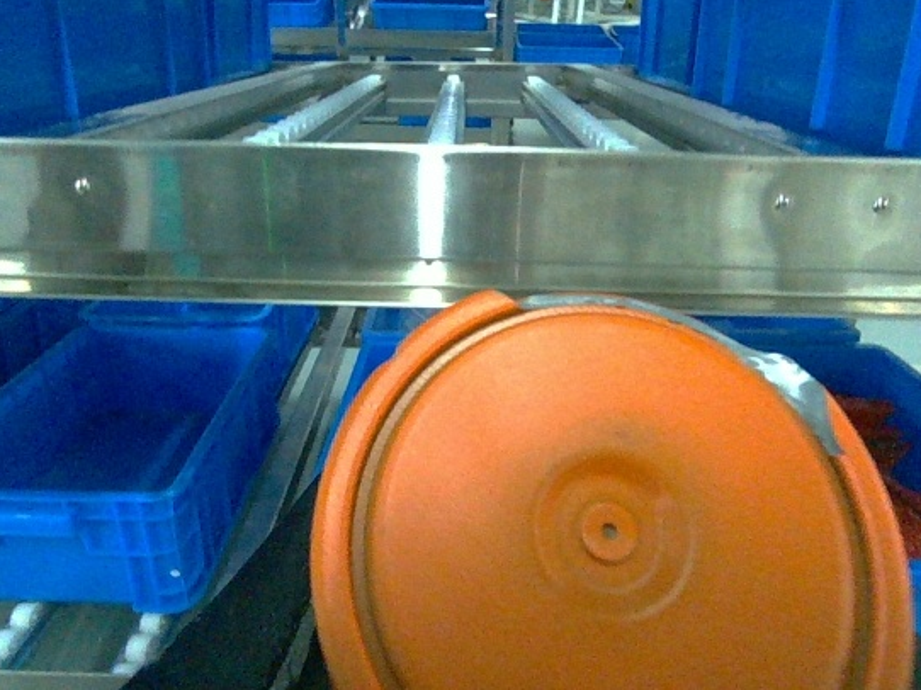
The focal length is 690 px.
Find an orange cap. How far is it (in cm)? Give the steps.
Location: (573, 502)
Edge pixels: (320, 492), (884, 492)
Size in the image = 884 - 320 = 564 px
Real size ~ 5.5 cm
Distance from the camera = focal length * real size / size in the image = 690 * 5.5 / 564 = 6.7 cm
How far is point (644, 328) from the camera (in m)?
0.07
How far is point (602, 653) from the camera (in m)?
0.07
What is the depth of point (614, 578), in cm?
6.7
